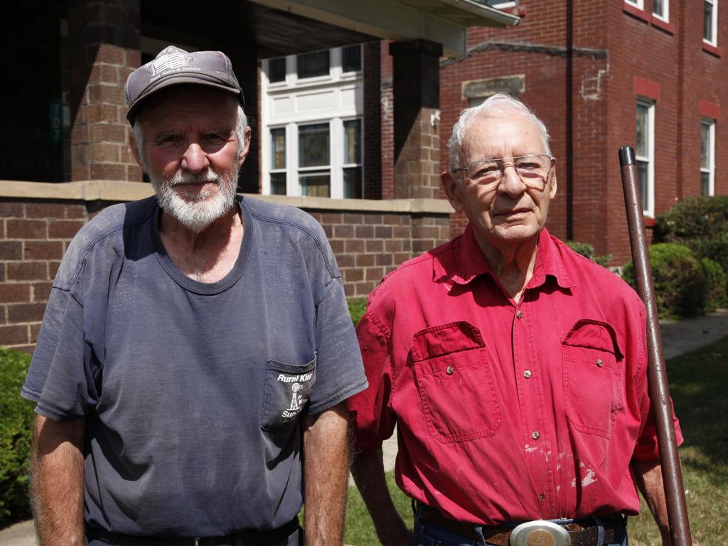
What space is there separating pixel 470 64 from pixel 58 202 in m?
11.1

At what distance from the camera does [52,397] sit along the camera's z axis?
7.00 feet

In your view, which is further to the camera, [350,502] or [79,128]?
[79,128]

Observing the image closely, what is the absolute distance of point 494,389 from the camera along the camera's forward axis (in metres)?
2.44

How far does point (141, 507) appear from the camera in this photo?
7.10 ft

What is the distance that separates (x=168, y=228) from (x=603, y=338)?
128cm

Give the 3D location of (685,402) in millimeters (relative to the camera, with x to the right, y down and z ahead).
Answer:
(3059, 1227, 8195)

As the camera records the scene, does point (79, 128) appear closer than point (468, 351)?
No

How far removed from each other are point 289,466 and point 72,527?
567mm

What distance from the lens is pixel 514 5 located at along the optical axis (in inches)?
627

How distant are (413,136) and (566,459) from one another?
8493 mm

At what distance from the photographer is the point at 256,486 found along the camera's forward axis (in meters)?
2.20

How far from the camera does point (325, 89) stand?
741 inches

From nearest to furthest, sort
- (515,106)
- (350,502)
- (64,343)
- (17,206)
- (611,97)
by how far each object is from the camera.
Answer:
(64,343) < (515,106) < (350,502) < (17,206) < (611,97)

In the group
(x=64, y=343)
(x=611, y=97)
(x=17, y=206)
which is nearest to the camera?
(x=64, y=343)

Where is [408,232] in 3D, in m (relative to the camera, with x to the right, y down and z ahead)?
(0.56, -0.50, 10.77)

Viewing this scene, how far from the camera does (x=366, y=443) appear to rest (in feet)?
8.98

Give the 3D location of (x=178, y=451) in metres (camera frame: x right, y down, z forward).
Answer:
(-0.47, 0.45, 2.18)

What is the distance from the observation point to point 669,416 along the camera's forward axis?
2.51 m

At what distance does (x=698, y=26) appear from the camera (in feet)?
59.6

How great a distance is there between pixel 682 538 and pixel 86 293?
69.7 inches

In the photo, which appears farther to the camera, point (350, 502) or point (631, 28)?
point (631, 28)

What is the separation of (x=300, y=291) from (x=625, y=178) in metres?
1.09
